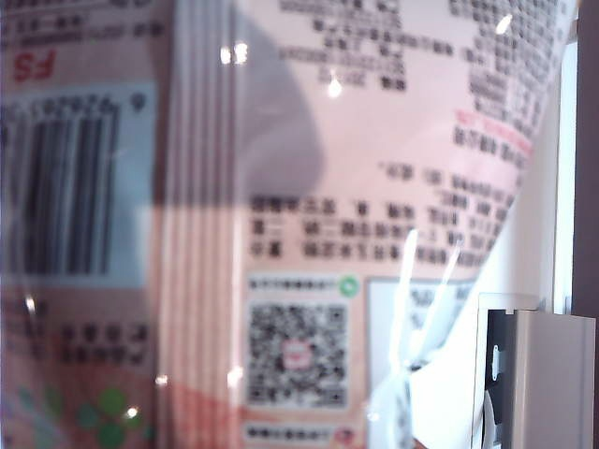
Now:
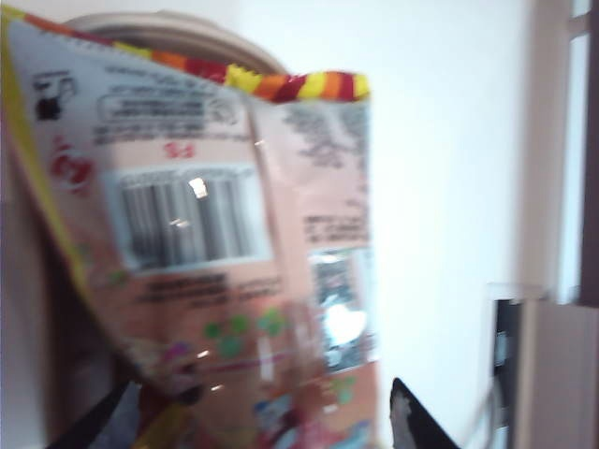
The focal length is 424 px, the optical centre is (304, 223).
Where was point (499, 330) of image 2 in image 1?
[491, 343]
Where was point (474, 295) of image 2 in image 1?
[466, 304]
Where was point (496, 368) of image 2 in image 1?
[489, 382]
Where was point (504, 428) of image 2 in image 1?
[500, 445]
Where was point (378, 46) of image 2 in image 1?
hidden
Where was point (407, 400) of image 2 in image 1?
on the gripper
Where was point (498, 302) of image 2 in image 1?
[489, 312]
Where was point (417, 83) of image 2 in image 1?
hidden
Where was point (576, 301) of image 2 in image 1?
[571, 311]
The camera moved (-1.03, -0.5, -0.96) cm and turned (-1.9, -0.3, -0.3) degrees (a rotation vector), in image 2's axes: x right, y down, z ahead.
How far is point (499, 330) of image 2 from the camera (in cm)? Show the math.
Same point in image 1: (491, 343)
Lens distortion: small
Corrected for the turn = (491, 343) rotated by (1.9, 0.3, 0.3) degrees = (491, 329)
Parallax in x = 491 - 499 = -8 px, too small to triangulate
Depth by eye ≈ 39.1 cm
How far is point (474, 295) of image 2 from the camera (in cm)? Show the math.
Same point in image 1: (466, 304)
Lens distortion: small
Corrected for the turn = (466, 304) rotated by (1.9, 0.3, 0.3) degrees = (467, 291)
Parallax in x = 467 - 474 = -7 px, too small to triangulate
Depth by eye ≈ 36.6 cm
